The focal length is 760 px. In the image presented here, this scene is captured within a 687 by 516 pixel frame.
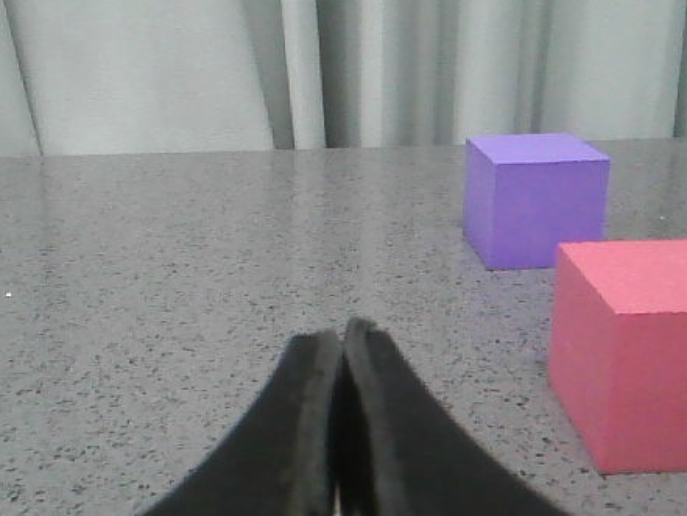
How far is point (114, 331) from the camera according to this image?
0.357 meters

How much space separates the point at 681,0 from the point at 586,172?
32.8 centimetres

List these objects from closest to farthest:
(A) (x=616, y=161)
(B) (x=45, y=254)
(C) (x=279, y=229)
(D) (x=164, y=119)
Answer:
(B) (x=45, y=254) → (C) (x=279, y=229) → (A) (x=616, y=161) → (D) (x=164, y=119)

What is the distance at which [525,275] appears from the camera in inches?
15.97

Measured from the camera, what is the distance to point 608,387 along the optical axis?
0.815 ft

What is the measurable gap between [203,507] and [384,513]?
0.055 ft

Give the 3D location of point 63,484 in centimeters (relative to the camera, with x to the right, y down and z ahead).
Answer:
(-9.2, 7.4, 25.8)

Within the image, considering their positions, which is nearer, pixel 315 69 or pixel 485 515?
pixel 485 515

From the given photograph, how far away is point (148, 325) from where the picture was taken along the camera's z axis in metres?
0.361

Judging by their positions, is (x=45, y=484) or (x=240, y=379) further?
(x=240, y=379)

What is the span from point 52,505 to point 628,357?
187 millimetres

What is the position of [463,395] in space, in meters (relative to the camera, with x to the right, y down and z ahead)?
(0.047, 0.053, 0.302)

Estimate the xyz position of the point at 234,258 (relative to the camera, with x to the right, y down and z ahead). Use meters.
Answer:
(-0.062, 0.000, 0.436)

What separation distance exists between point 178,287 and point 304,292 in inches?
2.63

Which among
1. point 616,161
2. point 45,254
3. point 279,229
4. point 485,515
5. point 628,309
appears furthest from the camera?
point 616,161

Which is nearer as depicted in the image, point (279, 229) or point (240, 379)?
point (240, 379)

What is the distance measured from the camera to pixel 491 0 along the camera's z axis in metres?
0.623

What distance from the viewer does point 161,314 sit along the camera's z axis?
0.371 metres

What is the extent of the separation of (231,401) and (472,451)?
228mm

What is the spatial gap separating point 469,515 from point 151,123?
61.9 cm

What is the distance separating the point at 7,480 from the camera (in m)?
0.261

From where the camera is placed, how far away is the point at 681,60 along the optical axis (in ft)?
2.178

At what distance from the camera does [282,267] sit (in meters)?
0.421
